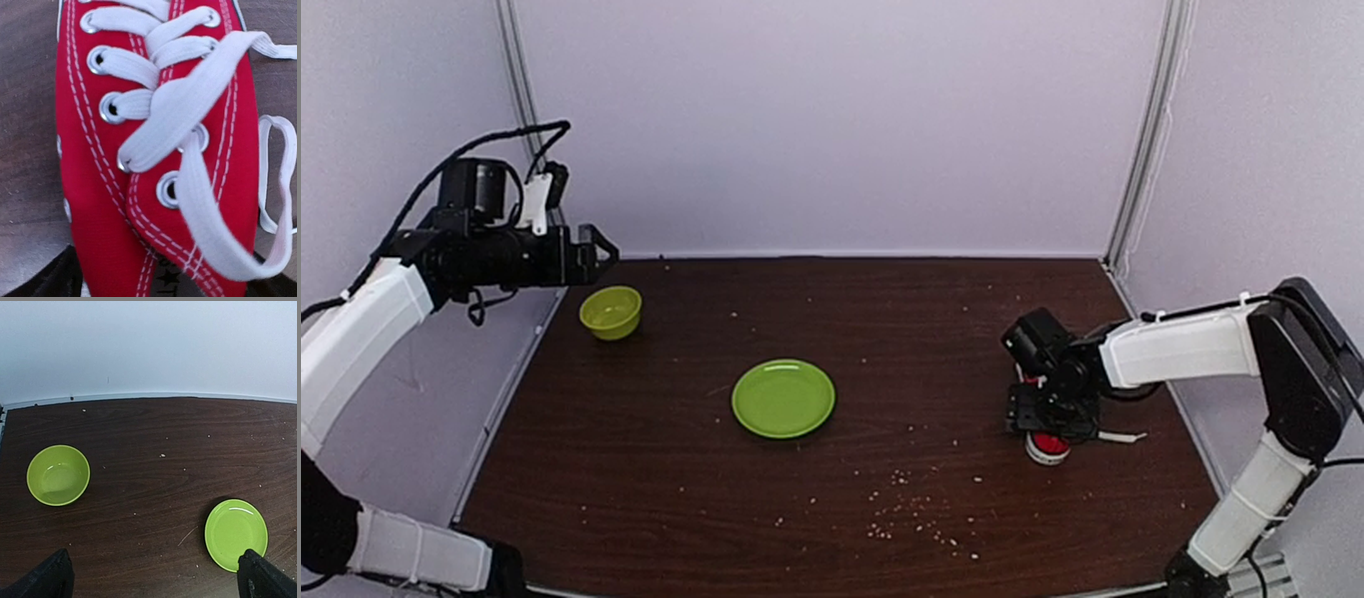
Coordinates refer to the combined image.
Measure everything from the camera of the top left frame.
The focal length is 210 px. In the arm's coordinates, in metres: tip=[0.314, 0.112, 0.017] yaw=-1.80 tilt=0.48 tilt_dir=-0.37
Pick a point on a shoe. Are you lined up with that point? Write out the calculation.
Shoe: pixel (139, 186)
Where the gripper would land: (156, 252)
Offset right in the image ≈ -0.007 m
Offset up in the image ≈ 0.042 m
Image right, in the arm's axes = (cos(yaw), sin(yaw)) = (cos(-1.80), sin(-1.80)) = (-0.227, -0.974)
Image up, in the arm's axes = (-sin(yaw), cos(yaw)) = (0.974, -0.227)
Move = offset right × image right + offset up × image up = -0.007 × (-0.227, -0.974) + 0.042 × (0.974, -0.227) = (0.042, -0.003) m
New position = tip + move = (0.314, 0.112) + (0.042, -0.003) = (0.356, 0.109) m
Length of the move = √(0.042² + (-0.003)²) = 0.042 m
Lined up (within 0.02 m)? 0.042 ≥ 0.02, so no
